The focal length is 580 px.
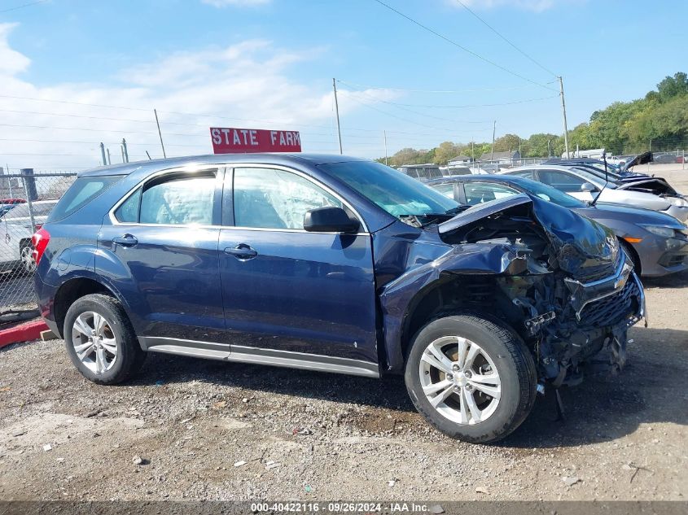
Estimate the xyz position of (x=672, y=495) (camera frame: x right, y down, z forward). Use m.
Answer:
(1.60, 1.16, 2.81)

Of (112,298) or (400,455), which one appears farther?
(112,298)

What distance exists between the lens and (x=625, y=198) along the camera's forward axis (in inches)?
392

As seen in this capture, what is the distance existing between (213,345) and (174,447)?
2.89ft

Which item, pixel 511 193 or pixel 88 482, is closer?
pixel 88 482

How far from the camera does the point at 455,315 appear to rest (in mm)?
3496

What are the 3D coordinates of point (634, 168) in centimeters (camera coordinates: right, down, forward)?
(1749, -534, 3472)

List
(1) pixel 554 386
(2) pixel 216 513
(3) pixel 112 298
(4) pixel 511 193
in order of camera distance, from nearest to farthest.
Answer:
(2) pixel 216 513, (1) pixel 554 386, (3) pixel 112 298, (4) pixel 511 193

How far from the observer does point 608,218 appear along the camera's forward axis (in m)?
7.30

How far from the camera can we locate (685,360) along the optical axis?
457 centimetres

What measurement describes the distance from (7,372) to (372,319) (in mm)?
3903

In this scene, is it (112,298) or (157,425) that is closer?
(157,425)

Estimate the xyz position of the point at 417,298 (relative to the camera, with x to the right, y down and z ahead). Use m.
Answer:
(0.45, 0.26, 3.58)

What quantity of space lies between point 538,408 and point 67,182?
8989mm

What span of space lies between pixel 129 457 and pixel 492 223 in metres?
2.76

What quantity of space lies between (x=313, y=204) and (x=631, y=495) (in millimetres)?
2574

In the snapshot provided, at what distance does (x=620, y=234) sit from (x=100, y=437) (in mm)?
6215

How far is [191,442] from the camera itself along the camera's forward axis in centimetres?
377

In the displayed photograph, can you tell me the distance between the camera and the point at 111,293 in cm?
486

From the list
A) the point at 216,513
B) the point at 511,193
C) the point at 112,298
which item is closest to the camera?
the point at 216,513

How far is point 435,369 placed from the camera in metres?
3.62

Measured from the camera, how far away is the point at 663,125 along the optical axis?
76938mm

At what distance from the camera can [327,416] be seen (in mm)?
4020
